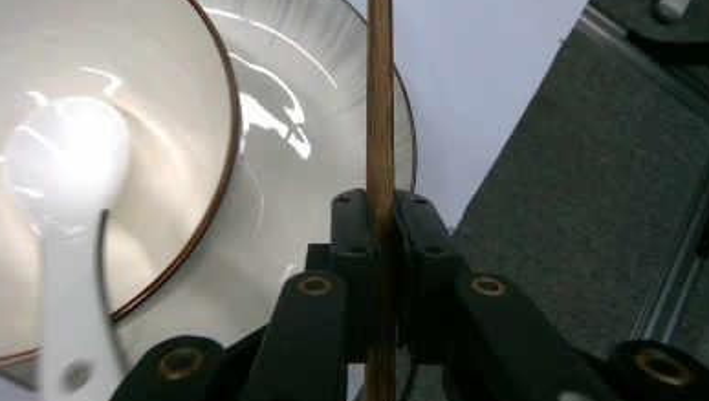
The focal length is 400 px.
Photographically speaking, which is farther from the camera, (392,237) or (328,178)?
(328,178)

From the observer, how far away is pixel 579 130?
3.050 feet

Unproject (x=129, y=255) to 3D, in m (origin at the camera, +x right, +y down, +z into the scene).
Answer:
(-0.082, 0.020, 0.141)

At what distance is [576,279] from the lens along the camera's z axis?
846 mm

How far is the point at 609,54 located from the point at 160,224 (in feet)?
3.788

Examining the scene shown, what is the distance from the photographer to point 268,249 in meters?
0.157

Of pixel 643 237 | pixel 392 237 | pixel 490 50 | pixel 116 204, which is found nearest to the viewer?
pixel 392 237

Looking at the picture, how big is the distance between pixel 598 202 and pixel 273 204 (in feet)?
3.060

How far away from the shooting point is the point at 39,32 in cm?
12.6

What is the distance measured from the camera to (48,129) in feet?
0.452

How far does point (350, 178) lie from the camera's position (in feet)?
0.546

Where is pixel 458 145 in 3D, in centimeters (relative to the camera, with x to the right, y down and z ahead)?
(4.9, -2.6, 19.1)

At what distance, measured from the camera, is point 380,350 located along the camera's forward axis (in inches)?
3.59

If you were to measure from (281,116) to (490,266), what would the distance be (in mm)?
746

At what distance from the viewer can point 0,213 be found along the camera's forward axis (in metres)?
0.133

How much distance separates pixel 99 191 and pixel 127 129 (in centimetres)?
2.5

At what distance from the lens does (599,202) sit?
0.896 metres

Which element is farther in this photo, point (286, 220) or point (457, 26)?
point (457, 26)

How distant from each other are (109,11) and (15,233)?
83mm

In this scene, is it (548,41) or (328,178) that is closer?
(328,178)

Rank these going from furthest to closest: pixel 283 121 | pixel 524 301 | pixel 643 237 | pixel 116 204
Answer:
1. pixel 643 237
2. pixel 283 121
3. pixel 116 204
4. pixel 524 301

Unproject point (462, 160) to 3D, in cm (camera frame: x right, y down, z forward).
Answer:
(5.1, -1.9, 19.0)

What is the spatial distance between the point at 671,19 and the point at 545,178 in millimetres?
587
